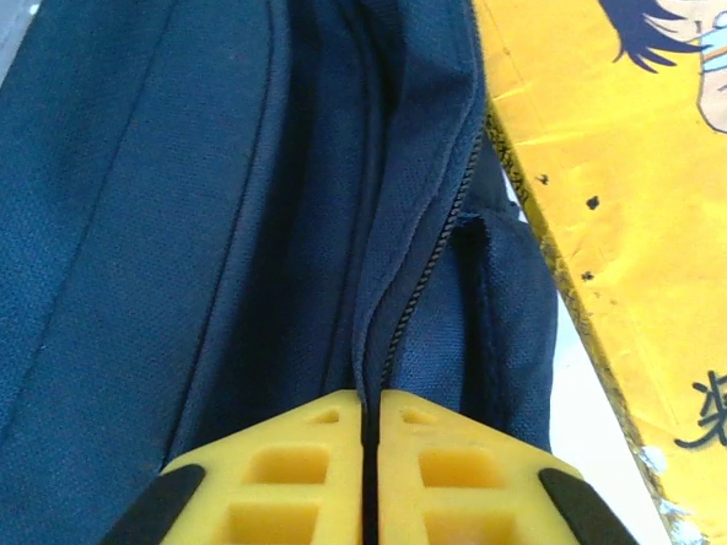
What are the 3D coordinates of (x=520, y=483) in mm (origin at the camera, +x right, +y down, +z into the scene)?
(20, 27, 61)

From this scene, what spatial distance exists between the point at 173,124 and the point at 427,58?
53 millimetres

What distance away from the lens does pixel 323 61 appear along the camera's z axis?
112mm

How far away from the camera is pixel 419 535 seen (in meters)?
0.051

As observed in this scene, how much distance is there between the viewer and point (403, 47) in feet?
0.333

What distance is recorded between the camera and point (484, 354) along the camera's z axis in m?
0.107

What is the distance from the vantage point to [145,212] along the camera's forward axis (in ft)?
0.308

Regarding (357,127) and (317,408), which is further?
(357,127)

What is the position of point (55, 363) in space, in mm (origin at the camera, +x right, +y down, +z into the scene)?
(-57, 17, 89)

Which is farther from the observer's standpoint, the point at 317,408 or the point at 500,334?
the point at 500,334

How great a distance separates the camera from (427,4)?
3.53 inches

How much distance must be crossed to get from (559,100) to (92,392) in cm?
11.1

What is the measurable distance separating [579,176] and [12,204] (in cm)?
11.4

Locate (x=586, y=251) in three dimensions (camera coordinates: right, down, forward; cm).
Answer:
(4.8, -0.5, 10.4)

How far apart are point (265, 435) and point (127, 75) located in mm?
79

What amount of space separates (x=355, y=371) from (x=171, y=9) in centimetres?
8.6

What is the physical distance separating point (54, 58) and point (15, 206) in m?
0.032

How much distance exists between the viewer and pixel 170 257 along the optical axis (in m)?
0.092

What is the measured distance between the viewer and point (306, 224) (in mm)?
107

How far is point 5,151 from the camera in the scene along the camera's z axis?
0.091m
